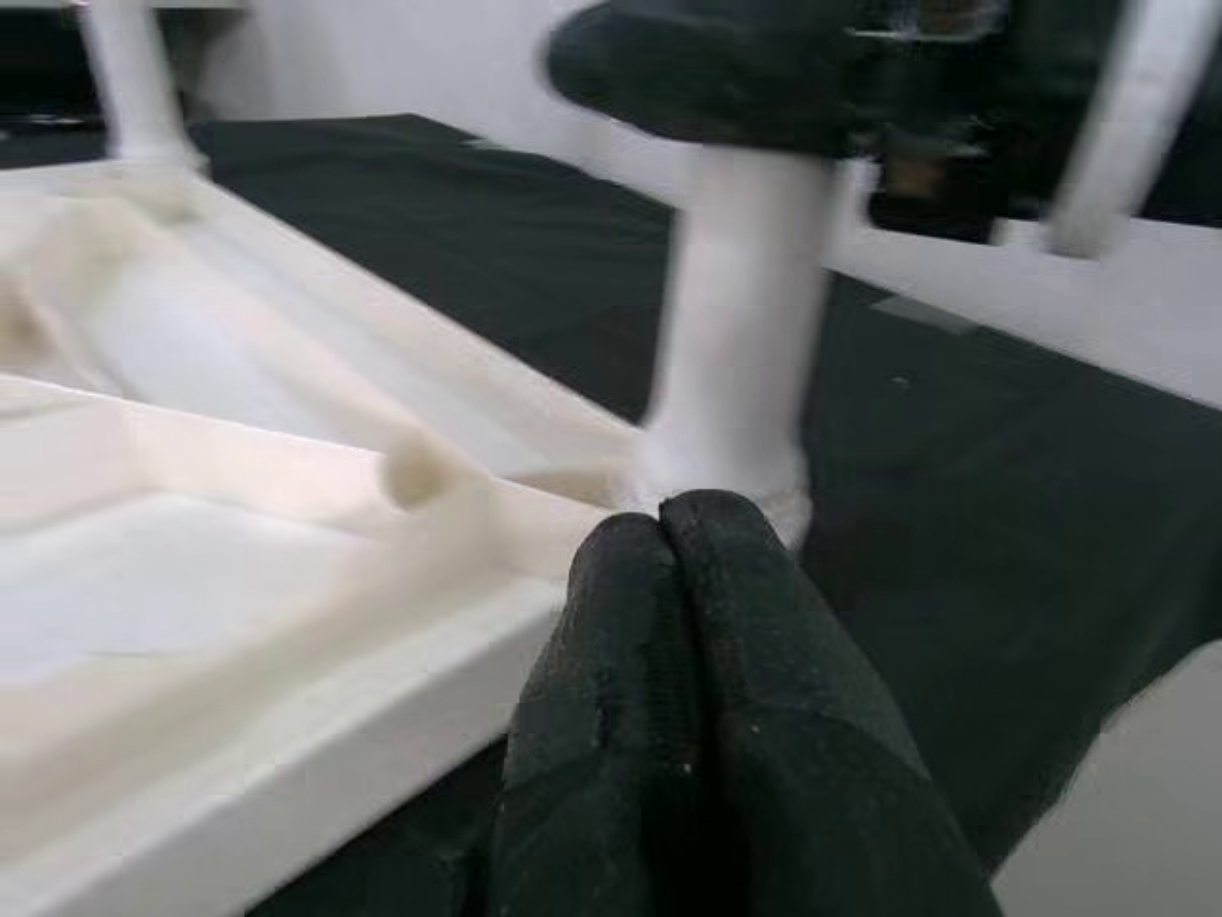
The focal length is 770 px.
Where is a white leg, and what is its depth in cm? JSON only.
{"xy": [749, 276], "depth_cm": 18.0}
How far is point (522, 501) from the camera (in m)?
0.213
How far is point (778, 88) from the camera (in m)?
0.142
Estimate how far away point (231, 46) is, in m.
0.939
